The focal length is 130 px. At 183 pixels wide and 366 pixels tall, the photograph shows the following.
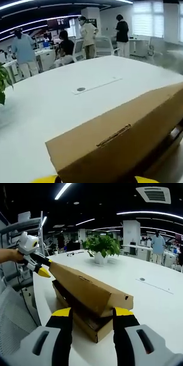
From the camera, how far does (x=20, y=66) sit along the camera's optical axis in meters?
2.44

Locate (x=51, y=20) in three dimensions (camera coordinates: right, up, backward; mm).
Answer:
(-986, 1823, -2759)

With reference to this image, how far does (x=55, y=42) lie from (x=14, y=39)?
1.08 meters

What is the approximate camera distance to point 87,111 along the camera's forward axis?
45.1cm

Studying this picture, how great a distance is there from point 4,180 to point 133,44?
5.06 m

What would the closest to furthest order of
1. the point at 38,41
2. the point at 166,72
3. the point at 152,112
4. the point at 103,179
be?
the point at 103,179, the point at 152,112, the point at 166,72, the point at 38,41

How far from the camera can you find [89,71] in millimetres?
869

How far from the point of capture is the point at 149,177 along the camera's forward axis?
20.5 cm

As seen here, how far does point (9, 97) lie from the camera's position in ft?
2.27

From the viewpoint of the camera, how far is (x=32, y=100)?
58.8cm

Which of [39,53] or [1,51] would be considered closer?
[39,53]

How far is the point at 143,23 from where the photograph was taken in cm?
424.0

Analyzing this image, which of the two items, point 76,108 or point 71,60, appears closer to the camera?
point 76,108

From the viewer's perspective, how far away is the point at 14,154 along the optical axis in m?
0.30

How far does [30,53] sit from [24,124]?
2427mm

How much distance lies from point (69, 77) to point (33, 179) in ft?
2.16

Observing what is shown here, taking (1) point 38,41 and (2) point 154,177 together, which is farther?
(1) point 38,41

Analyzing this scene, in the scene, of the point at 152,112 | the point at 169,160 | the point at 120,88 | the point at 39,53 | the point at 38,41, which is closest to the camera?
the point at 152,112

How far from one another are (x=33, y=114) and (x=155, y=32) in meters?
4.93

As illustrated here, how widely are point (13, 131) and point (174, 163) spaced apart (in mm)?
520

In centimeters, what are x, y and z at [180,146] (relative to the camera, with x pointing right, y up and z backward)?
(24.2, -13.6, -26.0)

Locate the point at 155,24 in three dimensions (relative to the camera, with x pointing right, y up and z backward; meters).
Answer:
(2.249, 2.635, -3.884)

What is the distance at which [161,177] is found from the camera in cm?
19.8
